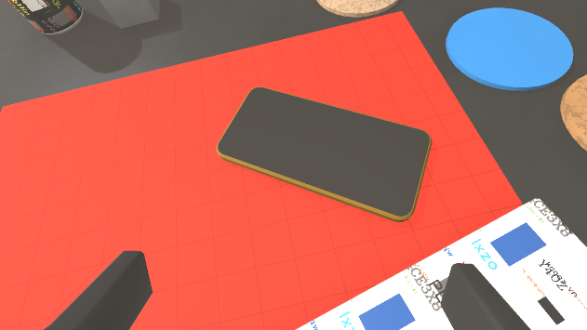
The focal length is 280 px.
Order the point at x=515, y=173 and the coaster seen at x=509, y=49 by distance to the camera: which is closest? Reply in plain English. The point at x=515, y=173 sits closer.
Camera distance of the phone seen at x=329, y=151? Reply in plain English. 20.0 cm.
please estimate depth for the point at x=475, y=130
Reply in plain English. The point at x=475, y=130 sits about 20.4 cm away.
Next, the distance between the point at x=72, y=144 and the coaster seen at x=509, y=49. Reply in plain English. 37.9 cm or so.
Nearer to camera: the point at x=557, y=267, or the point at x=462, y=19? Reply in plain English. The point at x=557, y=267.
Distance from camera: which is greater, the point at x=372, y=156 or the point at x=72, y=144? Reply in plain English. I think the point at x=72, y=144.
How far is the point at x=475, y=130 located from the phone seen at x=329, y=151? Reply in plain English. ~10.9 cm
